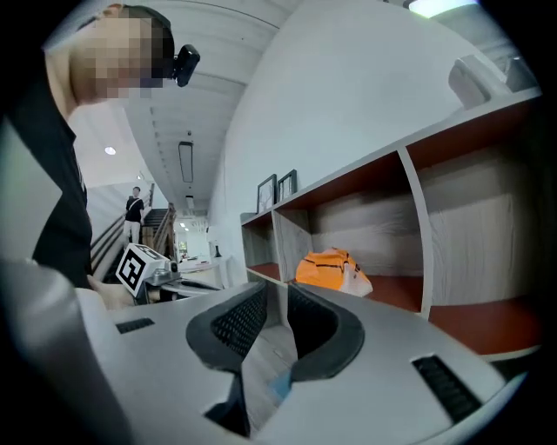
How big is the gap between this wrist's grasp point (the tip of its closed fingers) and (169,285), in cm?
19.9

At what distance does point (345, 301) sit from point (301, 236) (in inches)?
13.06

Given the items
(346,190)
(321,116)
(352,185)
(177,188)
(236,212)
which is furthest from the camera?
(177,188)

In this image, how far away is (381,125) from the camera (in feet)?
0.69

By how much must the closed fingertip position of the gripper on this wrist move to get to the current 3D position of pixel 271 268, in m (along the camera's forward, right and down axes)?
(0.400, -0.018, 0.146)

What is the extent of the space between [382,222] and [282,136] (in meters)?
0.52

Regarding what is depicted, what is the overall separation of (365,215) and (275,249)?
17.11 inches

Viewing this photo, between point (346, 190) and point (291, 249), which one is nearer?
point (346, 190)

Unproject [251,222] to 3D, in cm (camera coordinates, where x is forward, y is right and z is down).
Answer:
(53.4, -10.9, 1.1)

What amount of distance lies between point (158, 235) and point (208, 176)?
1797 mm

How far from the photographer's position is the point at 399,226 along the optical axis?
209mm

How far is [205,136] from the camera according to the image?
69.08 inches

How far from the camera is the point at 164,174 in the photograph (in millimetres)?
2360

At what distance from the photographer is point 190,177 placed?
2.23 meters

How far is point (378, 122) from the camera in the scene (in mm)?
213

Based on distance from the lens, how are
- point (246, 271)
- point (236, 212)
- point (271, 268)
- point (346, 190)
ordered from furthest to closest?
point (236, 212) > point (246, 271) > point (271, 268) > point (346, 190)

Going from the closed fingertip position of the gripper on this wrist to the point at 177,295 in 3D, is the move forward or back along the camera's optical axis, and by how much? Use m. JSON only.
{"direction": "forward", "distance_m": 0.059}

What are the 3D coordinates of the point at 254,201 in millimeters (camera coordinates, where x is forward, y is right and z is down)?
(800, -147, -114)

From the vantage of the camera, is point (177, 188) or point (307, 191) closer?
point (307, 191)

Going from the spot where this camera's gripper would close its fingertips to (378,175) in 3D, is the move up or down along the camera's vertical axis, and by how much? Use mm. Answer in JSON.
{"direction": "up", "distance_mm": 130}

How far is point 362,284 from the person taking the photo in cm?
18.7

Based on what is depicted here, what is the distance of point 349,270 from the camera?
18.8 cm

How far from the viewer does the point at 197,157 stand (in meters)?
2.20

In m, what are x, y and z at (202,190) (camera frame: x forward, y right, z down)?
(3.531, -2.247, -0.852)

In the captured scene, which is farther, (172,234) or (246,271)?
(172,234)

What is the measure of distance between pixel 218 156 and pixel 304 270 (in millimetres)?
2705

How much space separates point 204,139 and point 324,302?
2556mm
